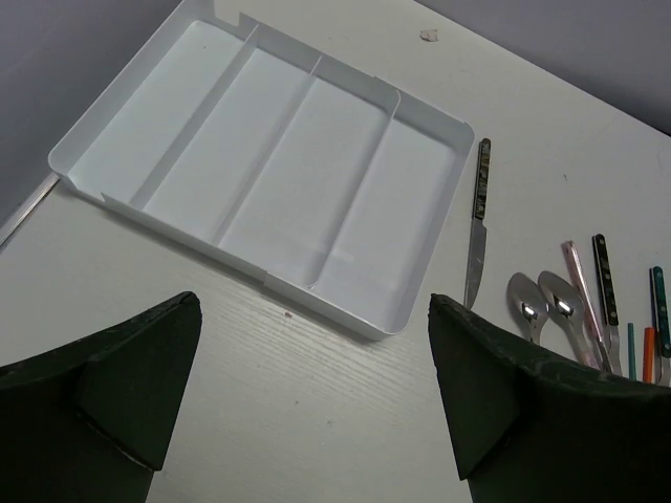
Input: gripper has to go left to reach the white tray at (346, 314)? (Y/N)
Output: N
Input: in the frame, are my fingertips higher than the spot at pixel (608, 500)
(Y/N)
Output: Y
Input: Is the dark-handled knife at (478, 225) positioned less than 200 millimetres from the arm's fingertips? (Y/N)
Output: N
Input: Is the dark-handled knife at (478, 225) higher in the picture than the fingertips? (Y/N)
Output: Y
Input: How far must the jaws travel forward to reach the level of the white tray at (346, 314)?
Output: 112 millimetres
